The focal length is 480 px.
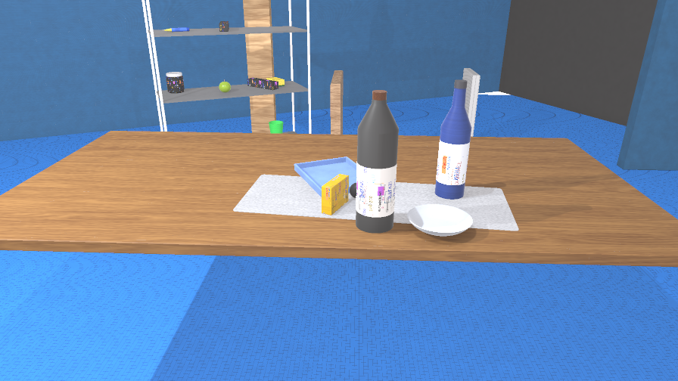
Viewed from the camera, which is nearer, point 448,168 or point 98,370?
point 448,168

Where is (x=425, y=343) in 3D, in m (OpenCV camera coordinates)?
(0.306, 0.541, 1.692)

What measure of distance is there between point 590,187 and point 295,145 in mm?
928

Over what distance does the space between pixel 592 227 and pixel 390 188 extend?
48.9 cm

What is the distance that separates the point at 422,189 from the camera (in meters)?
1.31

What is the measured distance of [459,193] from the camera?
1252mm

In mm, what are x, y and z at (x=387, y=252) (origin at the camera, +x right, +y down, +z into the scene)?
(104, 132, 1022)

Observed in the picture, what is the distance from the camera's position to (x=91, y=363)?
62.80 inches

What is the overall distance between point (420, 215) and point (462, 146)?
0.21 meters

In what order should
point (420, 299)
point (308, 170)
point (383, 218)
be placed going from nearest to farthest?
point (383, 218) → point (308, 170) → point (420, 299)

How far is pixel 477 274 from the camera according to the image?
82.56 inches

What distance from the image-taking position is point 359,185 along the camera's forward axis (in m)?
1.06

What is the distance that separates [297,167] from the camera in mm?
1413

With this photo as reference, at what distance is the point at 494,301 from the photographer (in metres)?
1.92

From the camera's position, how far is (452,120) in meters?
1.19

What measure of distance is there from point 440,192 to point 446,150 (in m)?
0.12

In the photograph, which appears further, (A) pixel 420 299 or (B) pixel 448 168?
(A) pixel 420 299

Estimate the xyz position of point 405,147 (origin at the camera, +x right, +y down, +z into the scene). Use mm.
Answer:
(232, -151, 1661)

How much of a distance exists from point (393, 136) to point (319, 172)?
1.488 feet

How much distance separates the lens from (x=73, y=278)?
205.2 cm

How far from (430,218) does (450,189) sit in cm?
14.5

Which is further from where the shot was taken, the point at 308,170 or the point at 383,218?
the point at 308,170

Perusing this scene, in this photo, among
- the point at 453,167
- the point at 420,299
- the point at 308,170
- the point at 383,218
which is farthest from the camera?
the point at 420,299
